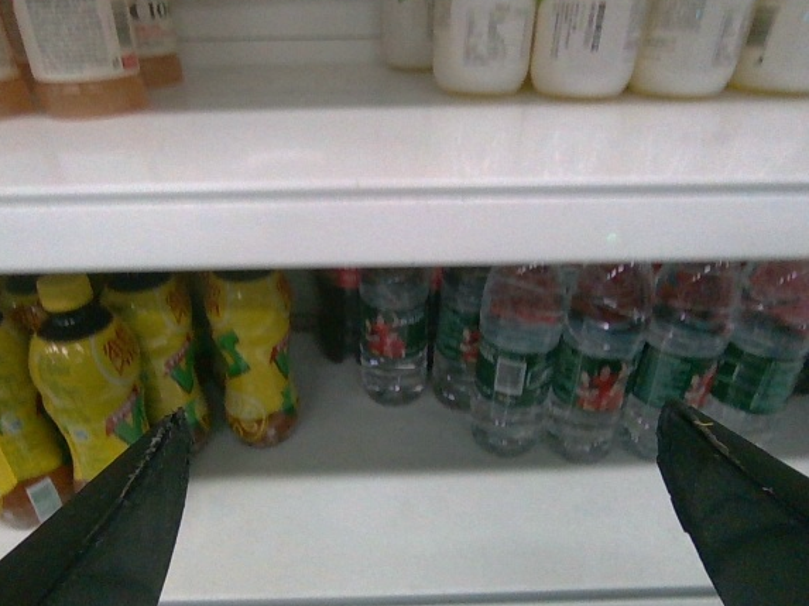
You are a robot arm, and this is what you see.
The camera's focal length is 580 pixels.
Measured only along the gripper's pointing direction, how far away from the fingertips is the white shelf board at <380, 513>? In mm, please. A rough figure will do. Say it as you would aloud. Two hundred twenty-six millimetres
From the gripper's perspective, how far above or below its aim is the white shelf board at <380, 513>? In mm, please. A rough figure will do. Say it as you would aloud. Two hundred ninety-three millimetres down
